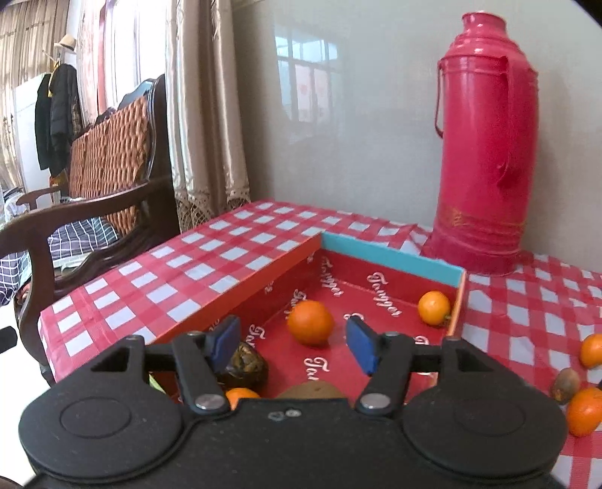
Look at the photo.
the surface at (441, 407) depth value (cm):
5.0
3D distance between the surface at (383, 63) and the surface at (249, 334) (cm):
49.9
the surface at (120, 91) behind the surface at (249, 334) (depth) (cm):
93.0
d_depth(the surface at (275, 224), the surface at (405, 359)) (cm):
42.5
